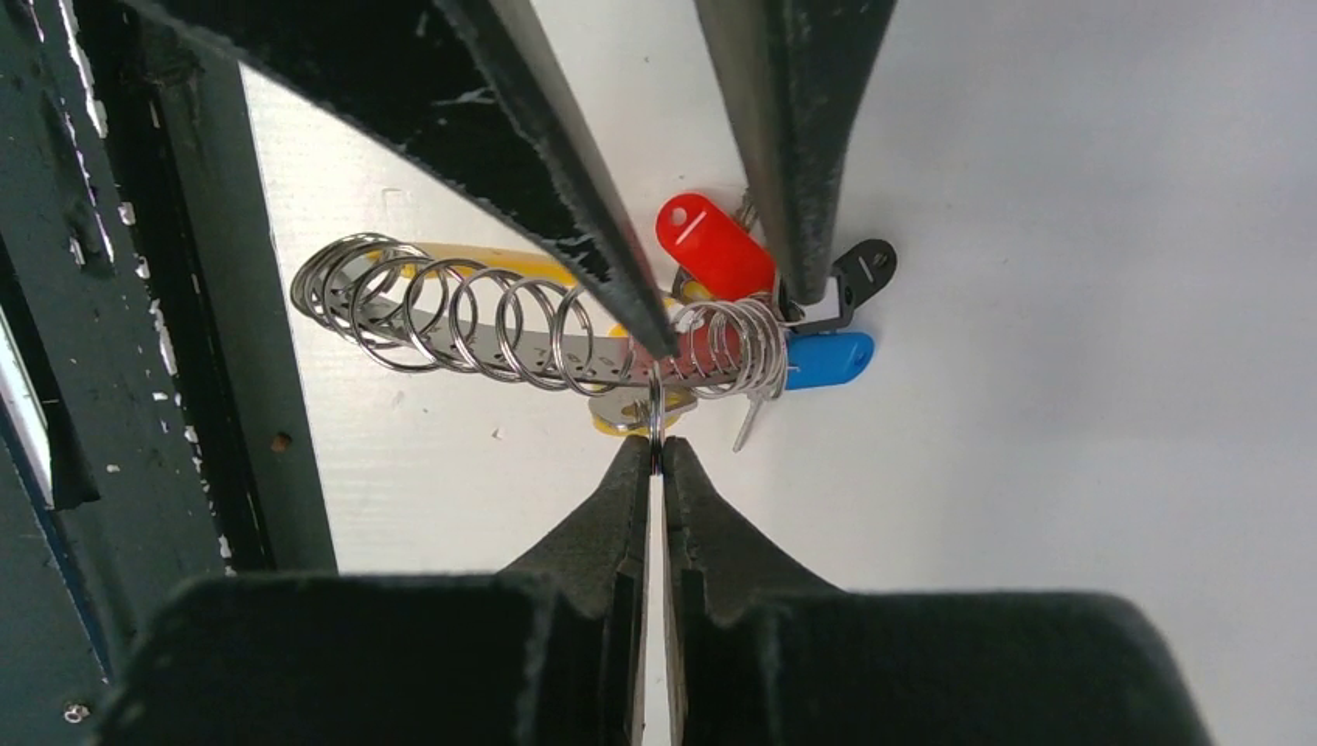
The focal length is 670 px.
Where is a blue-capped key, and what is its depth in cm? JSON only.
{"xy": [830, 358], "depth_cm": 24.0}
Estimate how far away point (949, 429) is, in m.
0.28
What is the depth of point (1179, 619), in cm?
33.8
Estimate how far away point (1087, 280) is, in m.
0.25
